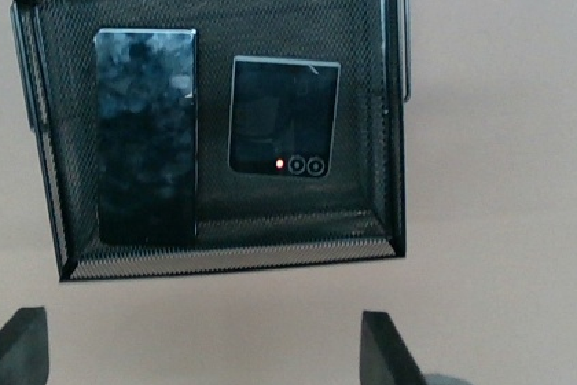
To aim at the phone at (147, 65), where should the TCP go, across and up or down? Roughly is fine.
left 53 mm; up 79 mm
Give the depth of the phone at (147, 65) relative to the camera. Roughly is fine.
365 mm
